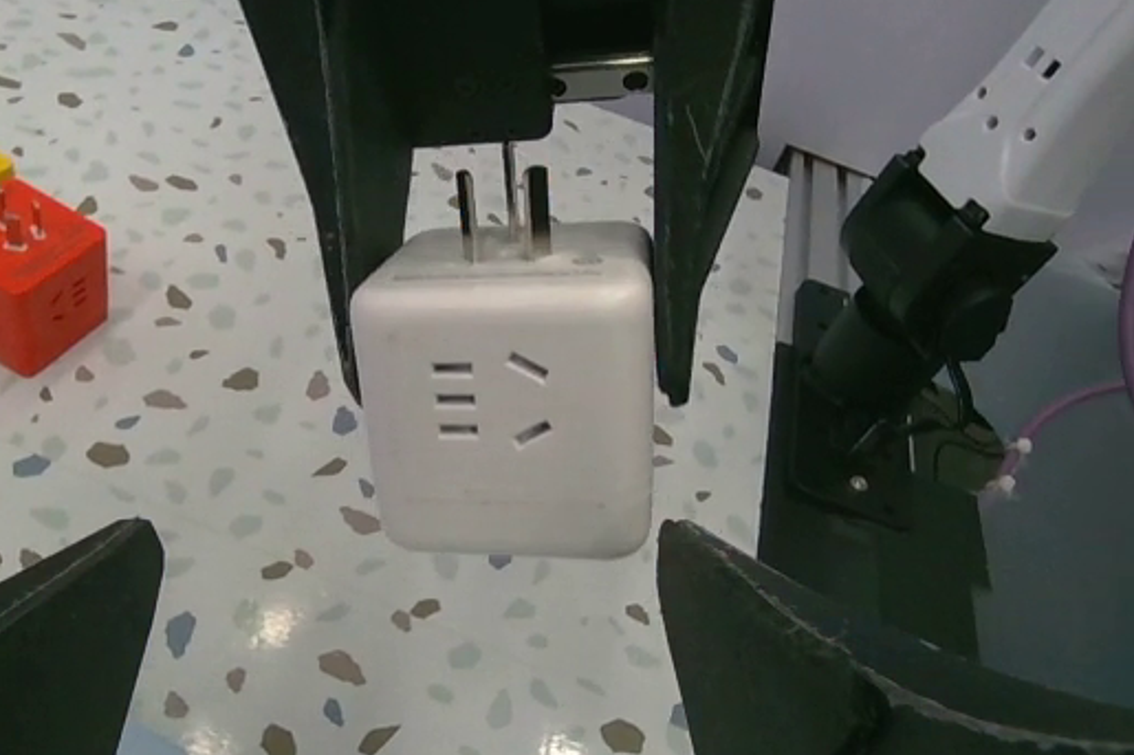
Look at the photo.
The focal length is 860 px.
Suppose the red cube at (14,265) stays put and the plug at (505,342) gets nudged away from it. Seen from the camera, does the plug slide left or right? right
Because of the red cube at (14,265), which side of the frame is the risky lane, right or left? left
